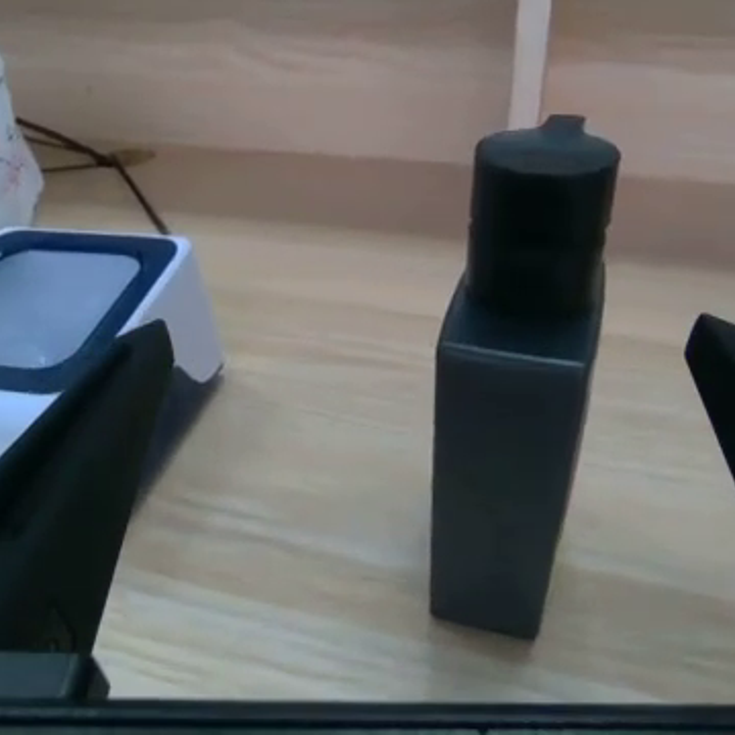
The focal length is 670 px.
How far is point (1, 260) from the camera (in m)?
0.271
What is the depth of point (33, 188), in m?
0.437
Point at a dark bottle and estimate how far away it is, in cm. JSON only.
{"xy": [521, 450], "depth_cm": 15.3}
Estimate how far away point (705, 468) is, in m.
0.253
